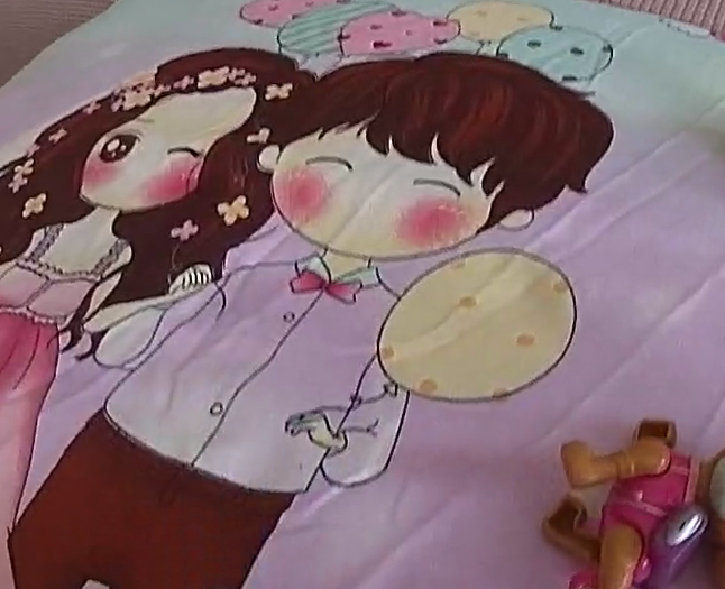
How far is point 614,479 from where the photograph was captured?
6.11 inches

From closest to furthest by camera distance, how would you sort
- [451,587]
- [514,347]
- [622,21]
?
[451,587], [514,347], [622,21]

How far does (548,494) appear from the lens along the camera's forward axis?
0.584 feet

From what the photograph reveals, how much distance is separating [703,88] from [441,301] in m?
0.187

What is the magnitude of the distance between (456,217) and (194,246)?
10.3 cm

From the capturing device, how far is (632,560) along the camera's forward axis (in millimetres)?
142

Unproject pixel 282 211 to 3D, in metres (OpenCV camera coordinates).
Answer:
(-0.033, -0.033, 0.275)

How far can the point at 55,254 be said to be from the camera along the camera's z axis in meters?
0.283

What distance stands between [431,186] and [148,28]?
265 mm

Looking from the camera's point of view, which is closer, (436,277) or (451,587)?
(451,587)

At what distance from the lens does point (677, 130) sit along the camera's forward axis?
0.911 feet

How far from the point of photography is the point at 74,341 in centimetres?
24.5

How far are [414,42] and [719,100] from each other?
0.518 ft

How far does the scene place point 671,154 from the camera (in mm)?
266

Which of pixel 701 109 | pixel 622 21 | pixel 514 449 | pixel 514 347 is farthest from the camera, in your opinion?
pixel 622 21

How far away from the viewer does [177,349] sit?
23.6 cm

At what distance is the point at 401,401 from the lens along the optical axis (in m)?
0.208

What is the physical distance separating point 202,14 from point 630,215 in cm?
30.8

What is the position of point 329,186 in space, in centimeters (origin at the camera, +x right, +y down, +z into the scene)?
(-1.4, -4.3, 27.5)

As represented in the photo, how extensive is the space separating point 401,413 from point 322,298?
2.29 inches

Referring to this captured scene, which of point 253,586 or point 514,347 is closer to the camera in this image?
point 253,586

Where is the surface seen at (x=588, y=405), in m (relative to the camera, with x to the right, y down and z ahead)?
(0.067, 0.033, 0.196)

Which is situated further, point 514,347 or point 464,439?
point 514,347
